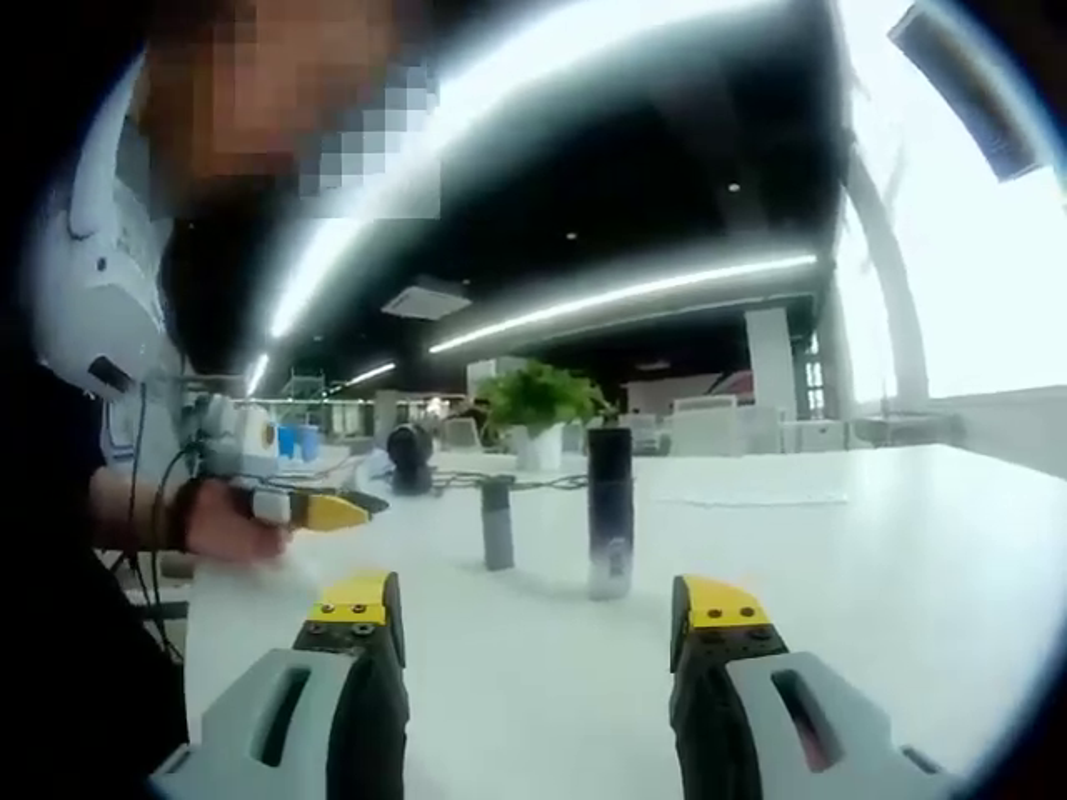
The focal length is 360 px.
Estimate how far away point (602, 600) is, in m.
0.222
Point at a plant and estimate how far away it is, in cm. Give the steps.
Position in the image: (539, 395)
Edge pixels: (532, 360), (550, 426)
Size in pixels = √((550 - 532)² + (426 - 360)²) = 68 px
True size ≈ 18.8 cm
Depth = focal length · true size / size in pixels = 360 · 18.8 / 68 = 99.5 cm
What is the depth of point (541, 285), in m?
3.841
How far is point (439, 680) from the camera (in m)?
0.130
